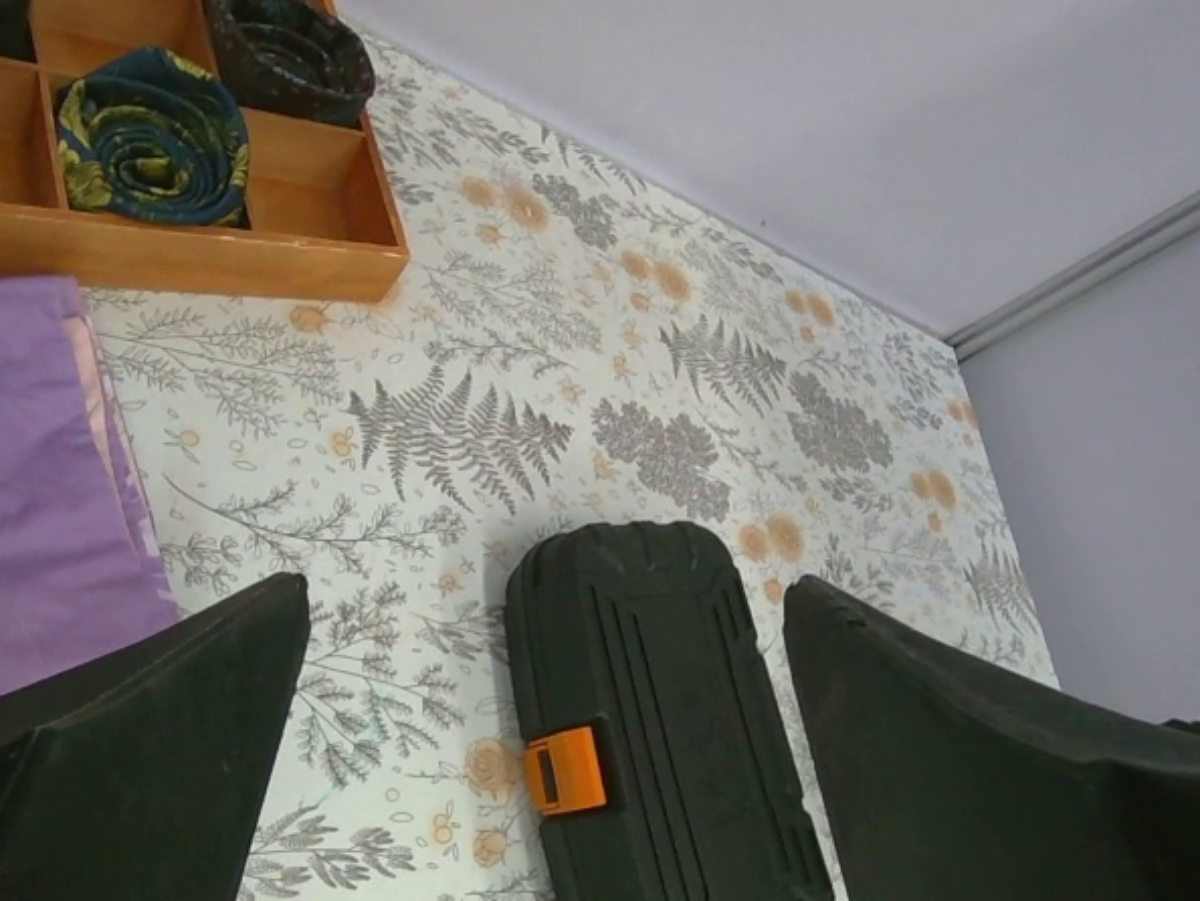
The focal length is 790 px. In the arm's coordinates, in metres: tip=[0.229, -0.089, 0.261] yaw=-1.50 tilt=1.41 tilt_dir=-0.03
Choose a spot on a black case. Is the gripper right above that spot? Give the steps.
Black case: pixel (700, 869)
Spot straight below the gripper: (233, 777)
Error right in the picture ≈ 0.204 m
Error up in the picture ≈ -0.034 m
Picture right, in the arm's axes = (cos(yaw), sin(yaw)) = (cos(-1.50), sin(-1.50)) = (0.071, -0.997)
Picture up, in the arm's axes = (-sin(yaw), cos(yaw)) = (0.997, 0.071)
Move = error right × picture right + error up × picture up = 0.204 × (0.071, -0.997) + (-0.034) × (0.997, 0.071) = (-0.019, -0.206) m
Target = tip + move = (0.229, -0.089) + (-0.019, -0.206) = (0.210, -0.295) m
Distance to move = √((-0.019)² + (-0.206)²) = 0.207 m
Lined up (within 0.02 m)? 0.207 ≥ 0.02, so no
